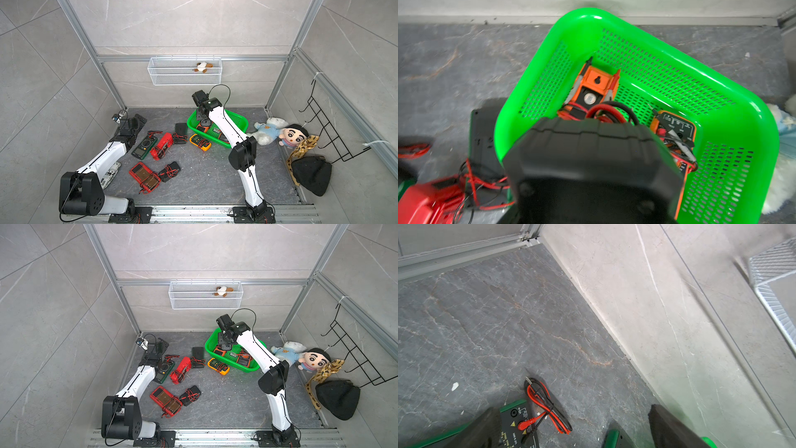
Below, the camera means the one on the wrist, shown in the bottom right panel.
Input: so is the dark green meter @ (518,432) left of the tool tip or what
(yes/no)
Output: Yes
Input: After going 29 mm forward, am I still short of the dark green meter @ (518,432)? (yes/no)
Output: Yes
